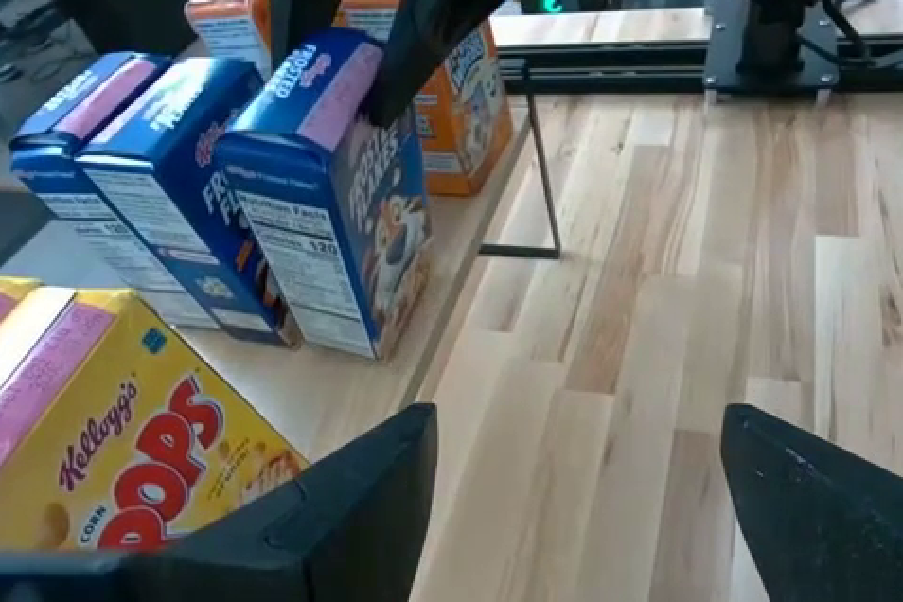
To get to the orange cereal box at 462,110, must the blue cereal box at 324,171 move right or left in the picture?
Right.

To get the blue cereal box at 324,171 over to the orange cereal box at 462,110, would it have to move closer to the camera or farther from the camera?
Farther.

The yellow cereal box at 114,451 stays put; if you carried the orange cereal box at 462,110 there, would you move it right or left across the image?
Left.

Vertically in the image, from the orange cereal box at 462,110 to the yellow cereal box at 114,451: up or down?
Down.

The yellow cereal box at 114,451 is the target. Does the orange cereal box at 462,110 need to go farther from the camera or closer to it to reach it? Answer with one word.
Closer.

